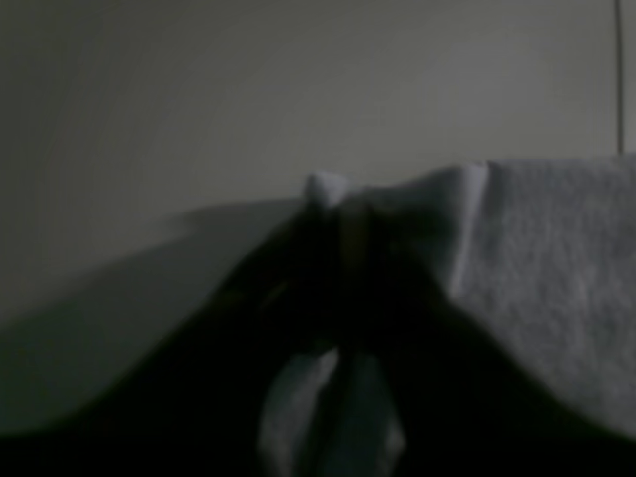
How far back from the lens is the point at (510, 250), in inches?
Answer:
4 inches or so.
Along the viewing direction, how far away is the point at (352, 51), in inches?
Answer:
Looks like 5 inches.
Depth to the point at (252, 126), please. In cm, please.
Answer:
Roughly 12 centimetres from the viewpoint.
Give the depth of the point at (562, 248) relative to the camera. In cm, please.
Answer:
Somewhere near 11 centimetres.
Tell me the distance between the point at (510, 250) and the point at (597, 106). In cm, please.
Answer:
Estimated: 6 centimetres.
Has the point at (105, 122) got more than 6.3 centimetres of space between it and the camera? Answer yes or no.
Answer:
Yes.
